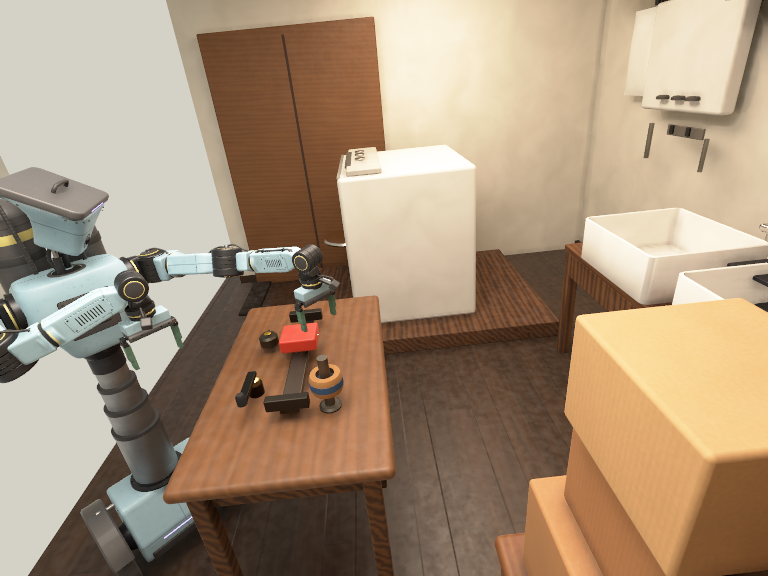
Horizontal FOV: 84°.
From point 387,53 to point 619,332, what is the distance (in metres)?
3.443

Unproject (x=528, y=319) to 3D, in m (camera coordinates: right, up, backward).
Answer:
(0.992, -0.216, -2.921)

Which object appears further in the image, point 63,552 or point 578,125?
point 578,125

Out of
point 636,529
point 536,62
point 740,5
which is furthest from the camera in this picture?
point 536,62

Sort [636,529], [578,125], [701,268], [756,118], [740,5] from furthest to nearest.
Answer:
[578,125] > [756,118] > [740,5] > [701,268] > [636,529]

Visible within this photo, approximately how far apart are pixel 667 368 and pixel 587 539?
1.405 ft

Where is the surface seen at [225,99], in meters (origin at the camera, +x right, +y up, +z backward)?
(-1.277, 1.518, -3.425)

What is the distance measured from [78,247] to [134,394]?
1.849 ft

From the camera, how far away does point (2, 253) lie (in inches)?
49.38

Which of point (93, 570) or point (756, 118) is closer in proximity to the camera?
point (93, 570)

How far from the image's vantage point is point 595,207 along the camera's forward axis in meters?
3.846

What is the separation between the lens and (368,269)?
2840 mm

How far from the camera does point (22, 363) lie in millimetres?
970

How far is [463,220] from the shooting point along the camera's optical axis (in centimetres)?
272.9

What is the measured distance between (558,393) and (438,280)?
1.023m

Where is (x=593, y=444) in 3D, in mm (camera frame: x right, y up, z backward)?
(313, -234, -635)

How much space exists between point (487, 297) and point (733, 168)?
5.347 feet

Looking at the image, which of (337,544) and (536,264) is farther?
(536,264)

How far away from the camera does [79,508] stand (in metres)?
2.014

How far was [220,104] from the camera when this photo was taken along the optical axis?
3.439 meters

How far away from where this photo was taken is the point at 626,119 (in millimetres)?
3260

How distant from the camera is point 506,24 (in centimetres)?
337.8

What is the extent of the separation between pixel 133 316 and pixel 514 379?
6.905ft
